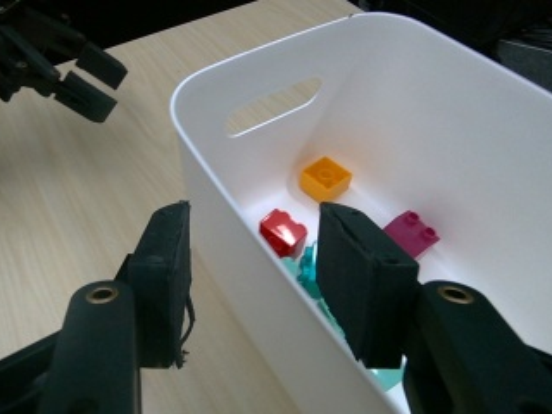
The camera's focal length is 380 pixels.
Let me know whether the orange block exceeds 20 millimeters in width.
yes
